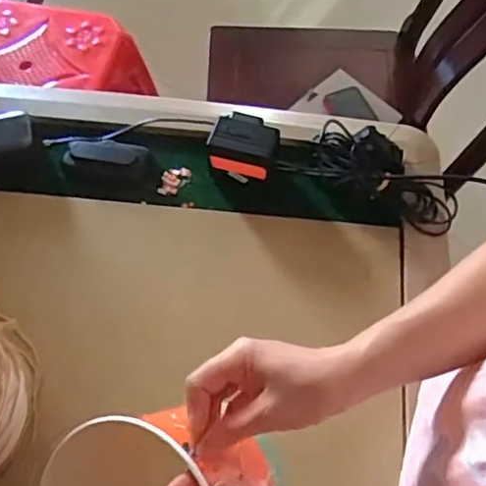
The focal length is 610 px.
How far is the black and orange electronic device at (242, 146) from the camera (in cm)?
71.1
